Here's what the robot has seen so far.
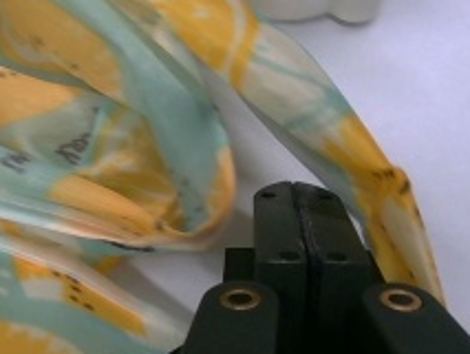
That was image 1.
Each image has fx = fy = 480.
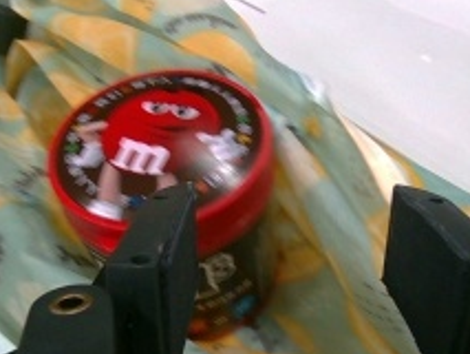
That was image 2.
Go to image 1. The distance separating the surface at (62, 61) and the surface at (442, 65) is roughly 10.3 cm.
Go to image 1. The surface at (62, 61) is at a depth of 12.5 cm.
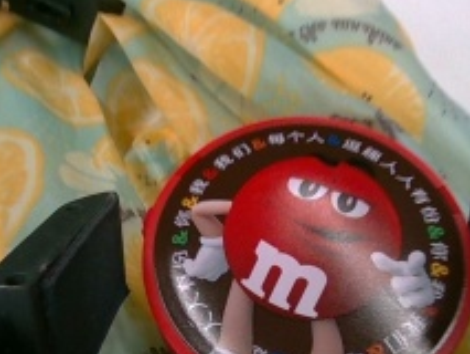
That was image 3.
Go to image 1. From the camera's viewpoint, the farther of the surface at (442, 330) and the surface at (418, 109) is the surface at (418, 109).
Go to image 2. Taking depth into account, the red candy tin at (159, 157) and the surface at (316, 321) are 8.6 cm apart.
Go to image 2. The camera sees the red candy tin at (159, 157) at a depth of 13.0 cm.
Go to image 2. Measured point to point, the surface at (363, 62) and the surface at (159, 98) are 15.9 cm apart.
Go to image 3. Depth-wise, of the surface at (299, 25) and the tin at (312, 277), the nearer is the tin at (312, 277).
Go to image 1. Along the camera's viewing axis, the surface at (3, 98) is 12.5 cm out.
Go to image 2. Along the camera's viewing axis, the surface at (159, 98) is 14.6 cm out.
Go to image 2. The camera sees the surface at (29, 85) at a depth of 22.7 cm.
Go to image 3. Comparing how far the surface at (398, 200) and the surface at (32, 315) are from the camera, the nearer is the surface at (32, 315).
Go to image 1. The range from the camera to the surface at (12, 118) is 12.6 cm.
